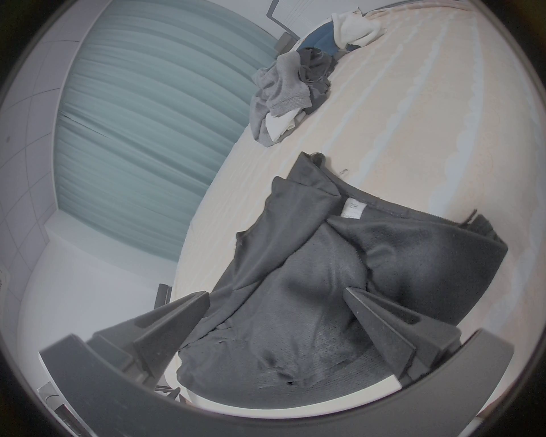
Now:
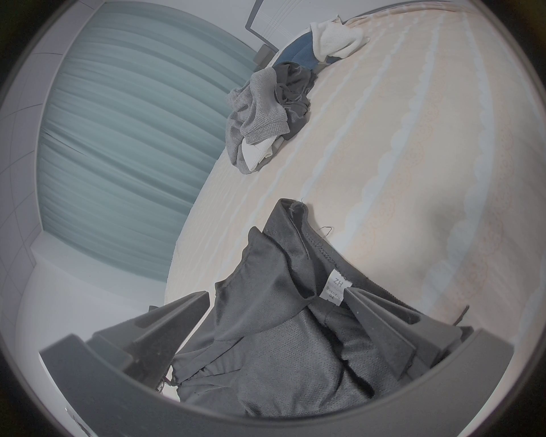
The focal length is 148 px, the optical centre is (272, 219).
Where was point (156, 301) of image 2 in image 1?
[167, 279]
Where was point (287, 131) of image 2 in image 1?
[310, 104]
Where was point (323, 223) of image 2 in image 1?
[340, 169]
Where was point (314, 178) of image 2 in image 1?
[333, 138]
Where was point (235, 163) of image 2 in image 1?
[257, 138]
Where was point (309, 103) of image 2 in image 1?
[330, 84]
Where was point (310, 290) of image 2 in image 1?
[329, 211]
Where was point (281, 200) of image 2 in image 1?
[303, 152]
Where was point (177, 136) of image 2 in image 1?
[196, 119]
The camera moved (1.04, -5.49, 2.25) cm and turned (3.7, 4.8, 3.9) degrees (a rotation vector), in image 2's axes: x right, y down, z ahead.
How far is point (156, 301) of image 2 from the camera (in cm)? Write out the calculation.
Same point in image 1: (167, 279)
Lens distortion: too large to triangulate
Depth ≈ 175.9 cm
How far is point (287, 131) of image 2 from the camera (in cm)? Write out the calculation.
Same point in image 1: (310, 104)
Lens distortion: too large to triangulate
Depth ≈ 23.1 cm
